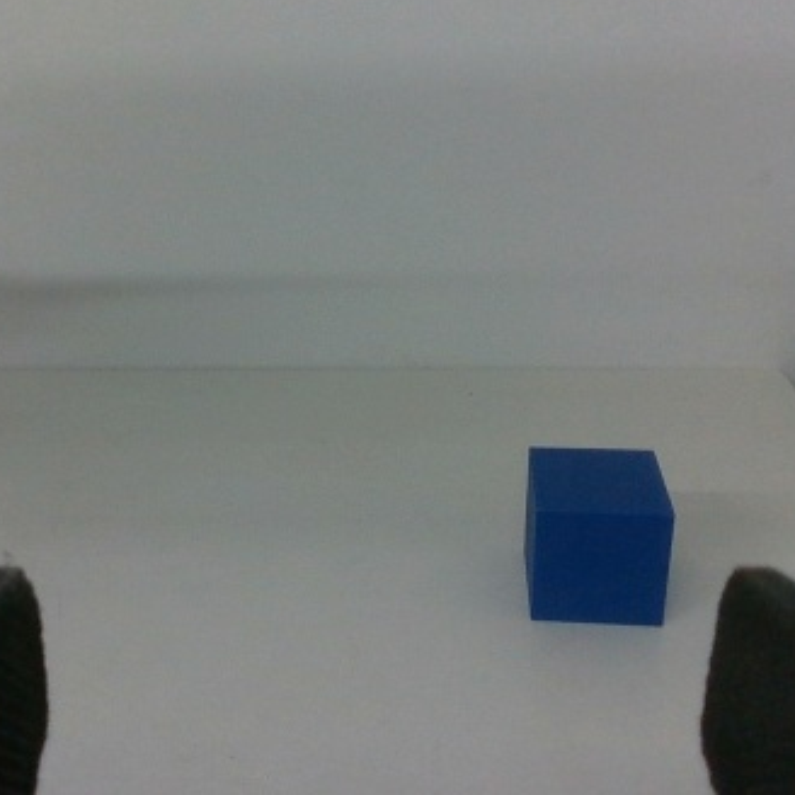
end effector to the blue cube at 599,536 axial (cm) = 26
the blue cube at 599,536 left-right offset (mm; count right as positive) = 100
